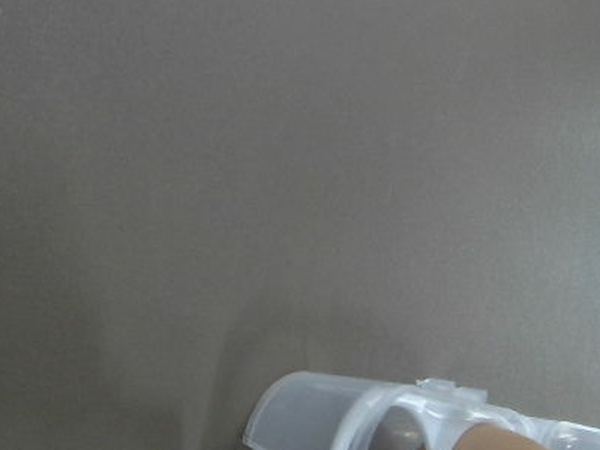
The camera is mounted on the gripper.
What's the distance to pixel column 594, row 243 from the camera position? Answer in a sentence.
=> Measured from the camera, pixel column 594, row 243 is 376 millimetres away.
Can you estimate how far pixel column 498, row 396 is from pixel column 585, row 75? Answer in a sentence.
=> Measured point to point, pixel column 585, row 75 and pixel column 498, row 396 are 179 millimetres apart.
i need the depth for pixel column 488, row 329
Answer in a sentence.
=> The photo places pixel column 488, row 329 at a depth of 290 millimetres.
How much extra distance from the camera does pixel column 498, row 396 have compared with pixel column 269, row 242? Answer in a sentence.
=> Along the depth axis, pixel column 498, row 396 lies beyond pixel column 269, row 242 by 99 millimetres.
